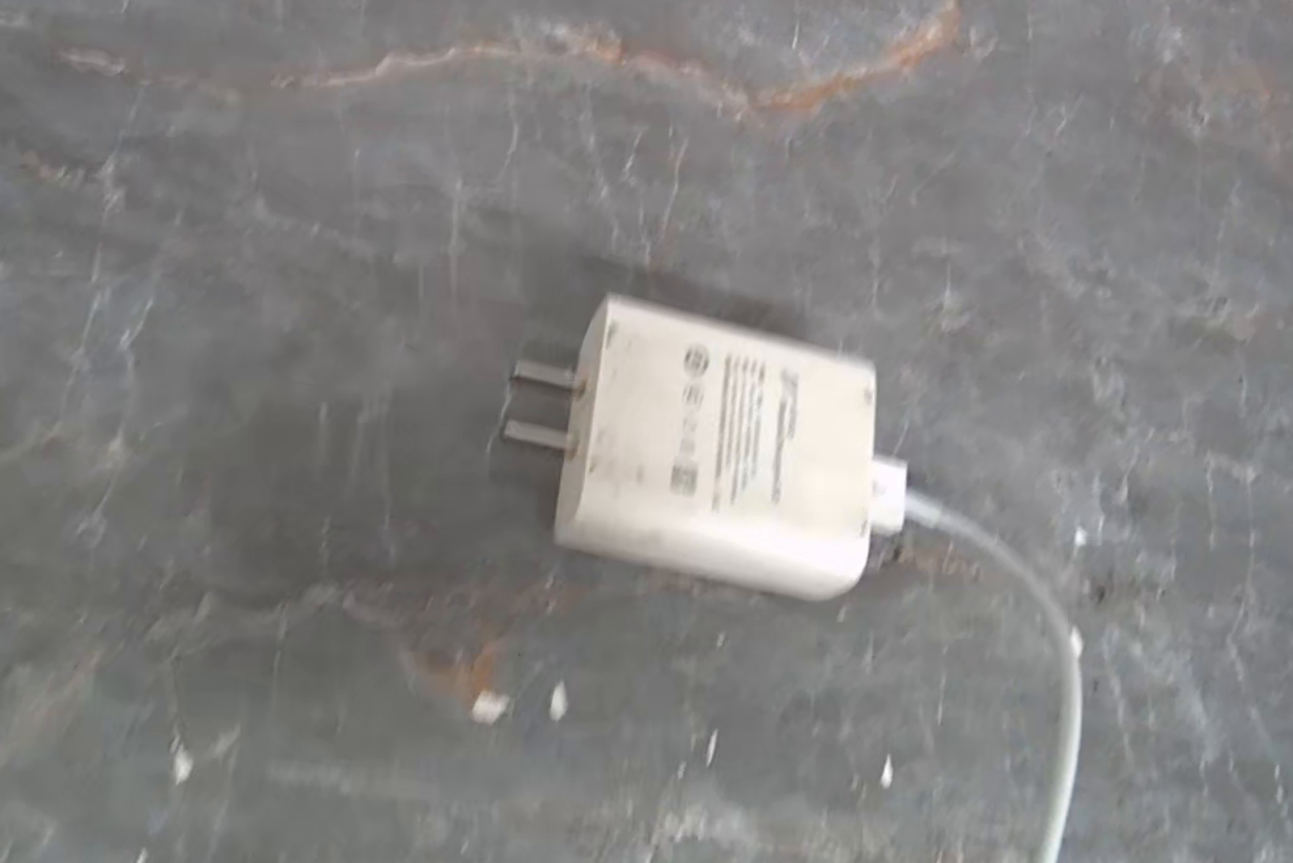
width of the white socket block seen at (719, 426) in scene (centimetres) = 6.2
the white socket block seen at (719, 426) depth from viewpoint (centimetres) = 17.2
